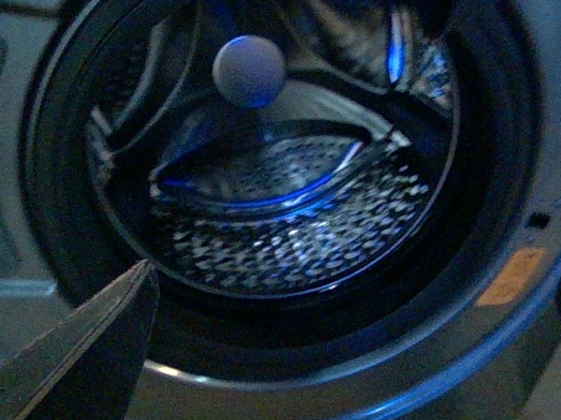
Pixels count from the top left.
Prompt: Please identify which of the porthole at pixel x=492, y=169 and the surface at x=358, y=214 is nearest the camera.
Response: Of the porthole at pixel x=492, y=169 and the surface at x=358, y=214, the camera is closer to the porthole at pixel x=492, y=169.

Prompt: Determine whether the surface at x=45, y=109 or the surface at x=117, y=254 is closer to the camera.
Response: Of the surface at x=45, y=109 and the surface at x=117, y=254, the lower depth value goes to the surface at x=45, y=109.

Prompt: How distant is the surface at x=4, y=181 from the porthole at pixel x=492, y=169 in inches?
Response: The Euclidean distance from the porthole at pixel x=492, y=169 to the surface at x=4, y=181 measures 13.7 in.

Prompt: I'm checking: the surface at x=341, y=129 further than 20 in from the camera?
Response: Yes.

